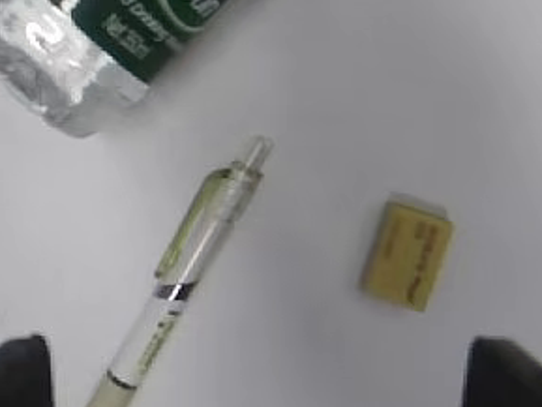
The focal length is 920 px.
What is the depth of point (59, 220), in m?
0.309
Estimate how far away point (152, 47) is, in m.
0.257
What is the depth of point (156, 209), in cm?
30.9
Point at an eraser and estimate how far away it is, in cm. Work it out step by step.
Location: (407, 257)
Edge pixels: (391, 303), (424, 205)
Apparent size = sqrt((424 - 391)**2 + (303 - 205)**2) = 103 px
True size ~ 3.4 cm
Depth = focal length * true size / apparent size = 920 * 3.4 / 103 = 30.4 cm
